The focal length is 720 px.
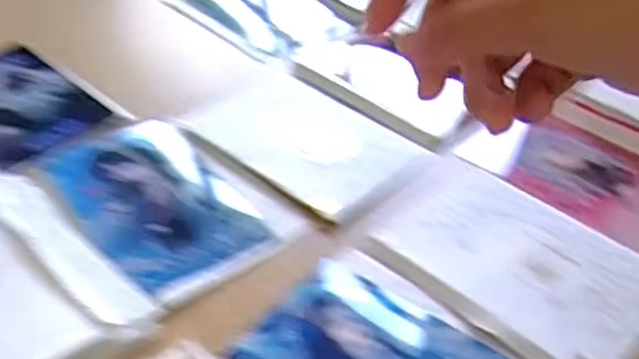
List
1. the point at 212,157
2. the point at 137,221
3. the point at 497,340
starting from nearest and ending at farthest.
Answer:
the point at 497,340, the point at 137,221, the point at 212,157

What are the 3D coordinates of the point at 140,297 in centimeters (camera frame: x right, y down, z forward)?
(-11.2, 7.4, 44.7)

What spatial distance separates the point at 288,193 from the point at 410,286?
12.2 centimetres

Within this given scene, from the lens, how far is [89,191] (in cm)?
52.7

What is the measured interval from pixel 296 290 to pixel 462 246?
12.2 cm

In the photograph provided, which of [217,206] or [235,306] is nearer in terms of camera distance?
[235,306]

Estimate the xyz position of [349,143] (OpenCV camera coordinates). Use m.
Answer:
(0.025, -0.029, 0.585)

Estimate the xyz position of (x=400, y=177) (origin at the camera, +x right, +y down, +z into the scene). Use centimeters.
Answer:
(6.3, -0.2, 55.8)

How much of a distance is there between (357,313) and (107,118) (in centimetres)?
29.0

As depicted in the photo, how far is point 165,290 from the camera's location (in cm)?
45.7

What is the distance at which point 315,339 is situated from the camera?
0.432m

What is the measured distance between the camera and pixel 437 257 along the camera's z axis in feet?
1.617

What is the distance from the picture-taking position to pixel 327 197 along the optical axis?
1.747ft

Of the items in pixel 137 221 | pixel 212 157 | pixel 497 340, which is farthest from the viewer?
pixel 212 157

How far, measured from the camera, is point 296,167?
55.7 cm

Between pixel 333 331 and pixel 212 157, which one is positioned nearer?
pixel 333 331

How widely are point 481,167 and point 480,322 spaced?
0.171 metres

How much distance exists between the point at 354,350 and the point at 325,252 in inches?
3.46

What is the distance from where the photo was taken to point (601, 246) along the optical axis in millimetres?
503

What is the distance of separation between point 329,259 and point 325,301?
0.041 m

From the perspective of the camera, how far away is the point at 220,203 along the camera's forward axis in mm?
526

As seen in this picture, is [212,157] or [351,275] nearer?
[351,275]

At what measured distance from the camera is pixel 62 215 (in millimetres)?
501
